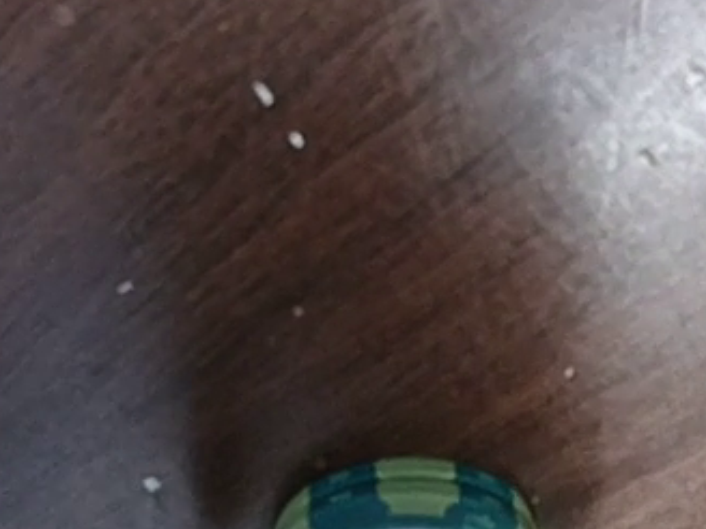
[request] what is distance of pixel (608, 437) to the camera
A) 9.3 centimetres
B) 13.6 centimetres
[reply] A
[request] Figure out whether pixel (569, 125) or pixel (257, 489) is nearer the camera.
A) pixel (569, 125)
B) pixel (257, 489)
[reply] A
[request] Not the pixel distance, the real one: how far is pixel (625, 162) from pixel (52, 439)?
A) 29.3 centimetres
B) 8.2 centimetres
C) 4.4 centimetres
D) 15.5 centimetres
[reply] B
[request] depth of pixel (474, 405)
A) 9.0 centimetres
B) 13.7 centimetres
[reply] A
[request] How far is pixel (52, 439) from where the picture was taken?
A) 4.6 centimetres
B) 19.1 centimetres
C) 38.9 centimetres
D) 9.4 centimetres
[reply] D
[request] Give the depth of pixel (311, 190) relative to the camera.
A) 13.2 centimetres
B) 7.6 centimetres
C) 22.8 centimetres
[reply] B
[request] distance from camera to pixel (625, 162)?
A) 7.4 centimetres
B) 15.7 centimetres
[reply] A
